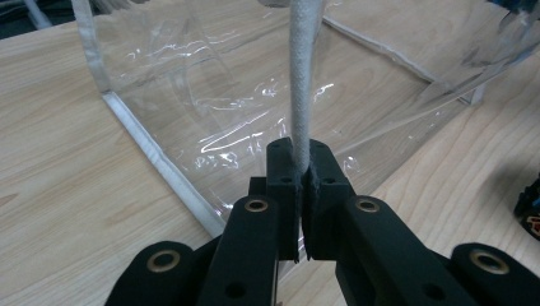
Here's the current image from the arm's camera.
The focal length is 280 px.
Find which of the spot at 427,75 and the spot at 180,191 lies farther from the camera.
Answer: The spot at 427,75
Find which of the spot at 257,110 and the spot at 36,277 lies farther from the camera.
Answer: The spot at 257,110
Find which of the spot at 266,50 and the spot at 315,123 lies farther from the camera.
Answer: The spot at 266,50
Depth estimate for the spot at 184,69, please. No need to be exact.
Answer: 25 centimetres
